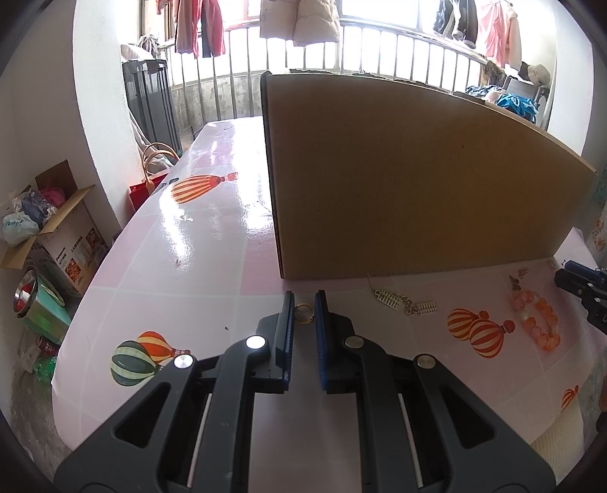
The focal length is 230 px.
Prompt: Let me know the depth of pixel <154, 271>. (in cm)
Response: 14.8

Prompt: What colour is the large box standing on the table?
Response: The large box is brown.

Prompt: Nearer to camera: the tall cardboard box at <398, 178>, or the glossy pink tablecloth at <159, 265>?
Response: tall cardboard box

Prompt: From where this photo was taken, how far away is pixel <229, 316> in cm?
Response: 12.6

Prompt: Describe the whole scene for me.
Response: A black two-jawed gripper reaches over a shiny tablecloth printed with hot air balloons, with a small ring at its tips and some jewellery lying nearby. A large cardboard box stands on the table just beyond the gripper. Behind it are a metal railing with clothes hanging above it, and an open box of bags sits on the floor to the left.

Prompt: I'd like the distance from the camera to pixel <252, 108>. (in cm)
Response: 168.8

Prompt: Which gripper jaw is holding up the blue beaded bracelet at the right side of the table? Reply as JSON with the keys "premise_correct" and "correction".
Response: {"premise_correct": false, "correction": "The beaded bracelet is pinkish-orange, not blue, and it is lying on the table rather than being held by a gripper jaw."}

